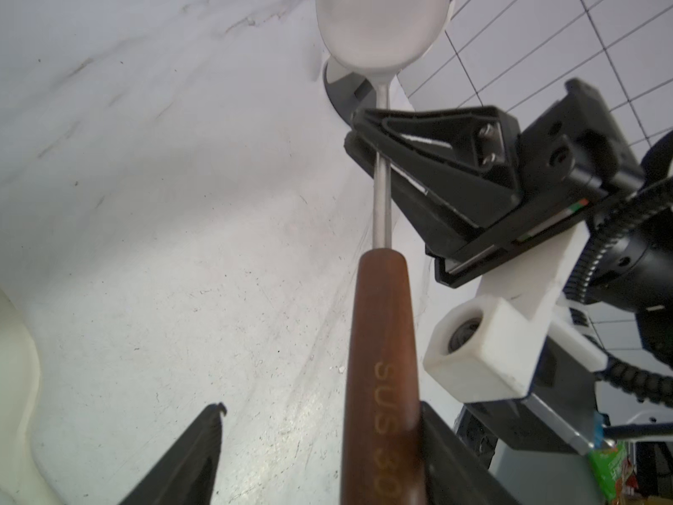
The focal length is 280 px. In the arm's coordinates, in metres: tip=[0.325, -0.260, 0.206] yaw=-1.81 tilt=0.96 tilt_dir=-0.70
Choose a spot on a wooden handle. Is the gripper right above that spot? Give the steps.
Wooden handle: at (382, 350)
Where the gripper would land: (306, 414)
Offset right in the picture ≈ 0.012 m
Offset up in the picture ≈ 0.018 m
Picture right, in the arm's axes = (cos(yaw), sin(yaw)) = (cos(-1.81), sin(-1.81)) = (-0.237, -0.972)
Picture up, in the arm's axes = (-sin(yaw), cos(yaw)) = (0.972, -0.237)
Move = offset right * picture right + offset up * picture up = 0.012 * (-0.237, -0.972) + 0.018 * (0.972, -0.237) = (0.015, -0.016) m
Target = tip + move = (0.325, -0.260) + (0.015, -0.016) = (0.340, -0.276) m
Distance to move = sqrt(0.015^2 + (-0.016)^2) = 0.022 m
Lined up (within 0.02 m)? 0.022 >= 0.02, so no
